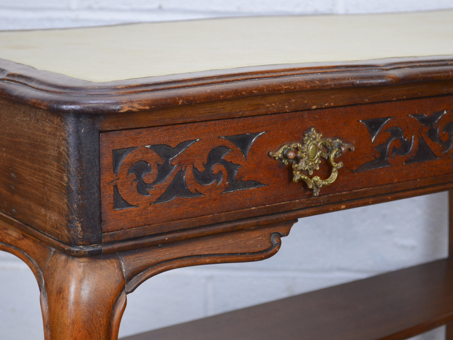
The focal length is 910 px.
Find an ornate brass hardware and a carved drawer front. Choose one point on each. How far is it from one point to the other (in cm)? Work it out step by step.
Ornate brass hardware: pixel (312, 158), depth ≈ 109.9 cm
Carved drawer front: pixel (262, 177), depth ≈ 108.1 cm
Offset in the image plane ≈ 6.5 cm
Depth offset = 109.9 − 108.1 = 1.8 cm
Straight-line distance = √(offset in the image plane² + depth offset²) = √(6.5² + 1.8²) = 6.7 cm
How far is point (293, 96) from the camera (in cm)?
106.7
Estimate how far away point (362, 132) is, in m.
1.141
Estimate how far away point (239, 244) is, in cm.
110.1
